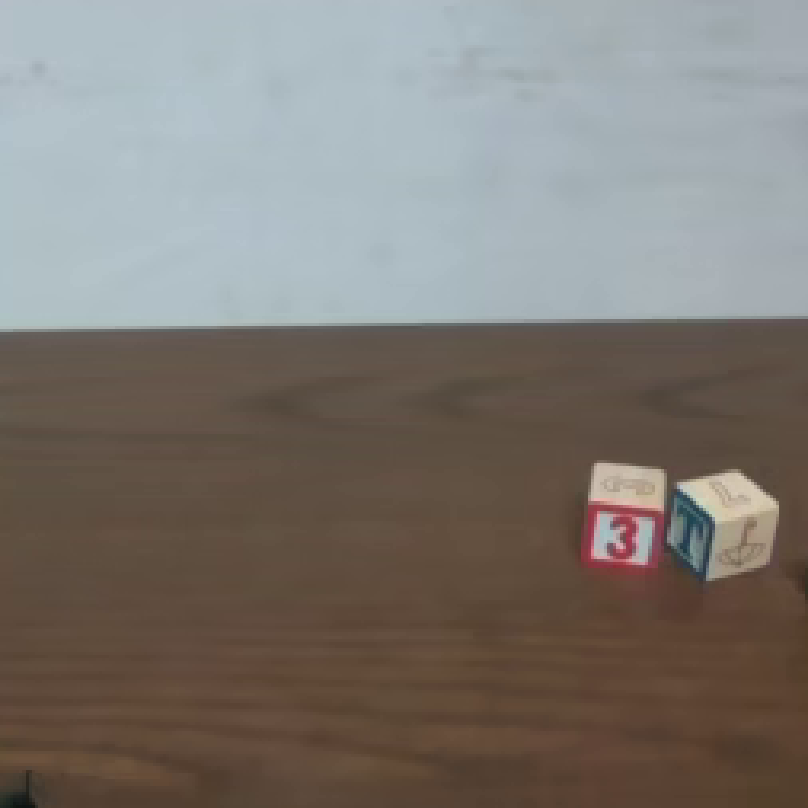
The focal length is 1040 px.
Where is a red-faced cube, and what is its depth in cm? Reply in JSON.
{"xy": [630, 490], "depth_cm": 40.9}
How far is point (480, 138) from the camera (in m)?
0.58
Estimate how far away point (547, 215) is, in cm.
60.0
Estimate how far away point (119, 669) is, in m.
0.36
